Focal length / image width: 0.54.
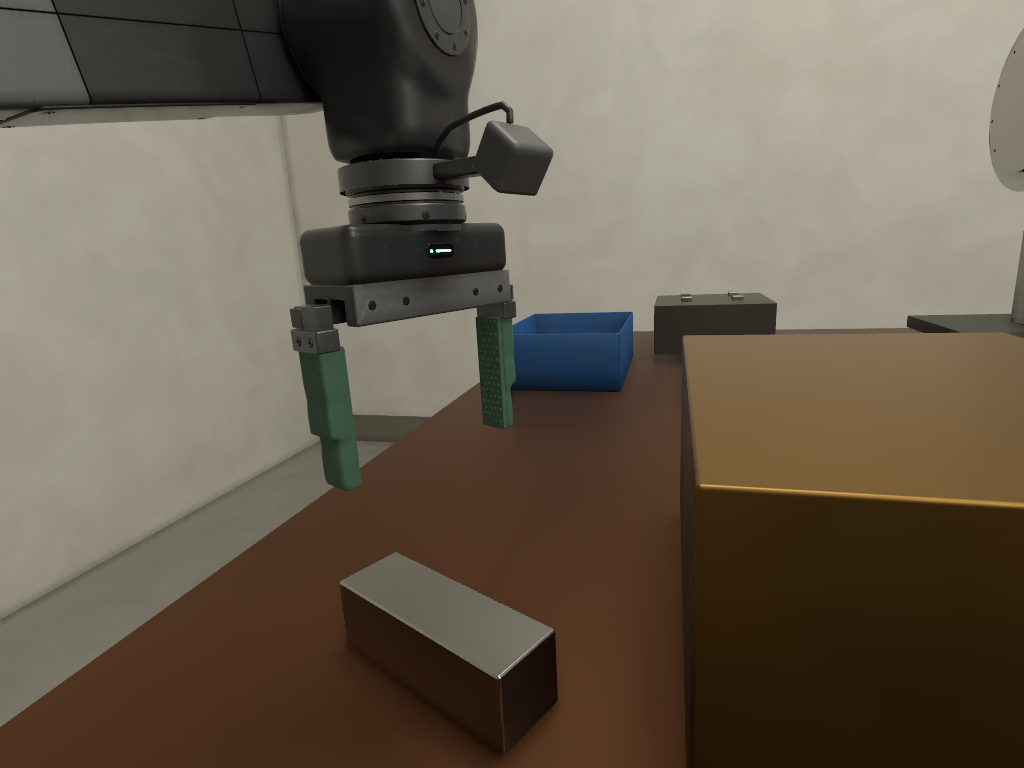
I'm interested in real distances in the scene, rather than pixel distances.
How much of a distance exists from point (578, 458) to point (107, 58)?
0.609 m

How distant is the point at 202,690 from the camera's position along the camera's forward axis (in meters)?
0.366

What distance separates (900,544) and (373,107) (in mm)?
283

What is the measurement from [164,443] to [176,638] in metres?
2.644

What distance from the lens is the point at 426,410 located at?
3621mm

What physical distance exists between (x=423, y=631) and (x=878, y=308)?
3143 mm

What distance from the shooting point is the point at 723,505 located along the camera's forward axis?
0.666 ft

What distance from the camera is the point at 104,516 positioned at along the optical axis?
2392mm

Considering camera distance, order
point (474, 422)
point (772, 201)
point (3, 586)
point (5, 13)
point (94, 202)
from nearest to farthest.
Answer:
point (5, 13), point (474, 422), point (3, 586), point (94, 202), point (772, 201)

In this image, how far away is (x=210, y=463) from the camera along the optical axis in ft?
9.638

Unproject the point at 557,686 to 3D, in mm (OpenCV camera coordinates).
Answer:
(28, 188, 354)

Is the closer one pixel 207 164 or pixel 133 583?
pixel 133 583

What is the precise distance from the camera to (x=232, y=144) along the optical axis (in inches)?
120.28

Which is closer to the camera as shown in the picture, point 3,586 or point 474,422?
point 474,422

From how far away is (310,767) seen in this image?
306 mm

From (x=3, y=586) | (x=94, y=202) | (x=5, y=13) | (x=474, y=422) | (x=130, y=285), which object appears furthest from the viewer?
(x=130, y=285)

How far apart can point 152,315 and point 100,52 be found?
281.4 centimetres

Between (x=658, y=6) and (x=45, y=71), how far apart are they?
126.19 inches

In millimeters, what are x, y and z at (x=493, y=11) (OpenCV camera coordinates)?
(-96, -1941, 2964)

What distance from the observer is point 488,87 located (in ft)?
10.038

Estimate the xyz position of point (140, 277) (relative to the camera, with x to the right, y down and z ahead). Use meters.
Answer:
(-1.658, -0.475, 2.539)

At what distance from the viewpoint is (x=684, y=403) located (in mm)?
411

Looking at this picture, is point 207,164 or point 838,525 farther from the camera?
point 207,164
